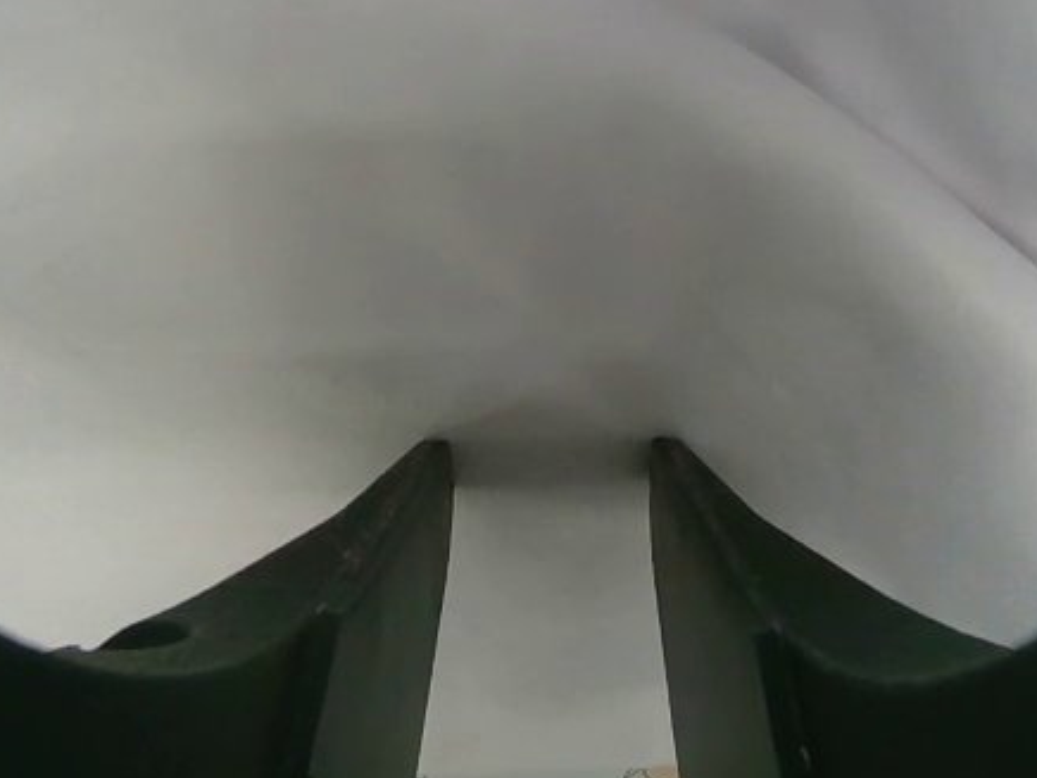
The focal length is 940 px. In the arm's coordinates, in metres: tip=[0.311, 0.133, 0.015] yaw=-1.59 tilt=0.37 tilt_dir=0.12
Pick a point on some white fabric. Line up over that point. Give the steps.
White fabric: at (279, 120)
Where the gripper would land: (549, 456)
Error right in the image ≈ -0.036 m
Error up in the image ≈ 0.054 m
Image right, in the arm's axes = (cos(yaw), sin(yaw)) = (cos(-1.59), sin(-1.59)) = (-0.019, -1.000)
Image up, in the arm's axes = (-sin(yaw), cos(yaw)) = (1.000, -0.019)
Move = error right × image right + error up × image up = -0.036 × (-0.019, -1.000) + 0.054 × (1.000, -0.019) = (0.055, 0.035) m
Target = tip + move = (0.311, 0.133) + (0.055, 0.035) = (0.366, 0.168) m
Length of the move = √(0.055² + 0.035²) = 0.065 m
Lined up before moving (within 0.02 m)? 0.065 ≥ 0.02, so no
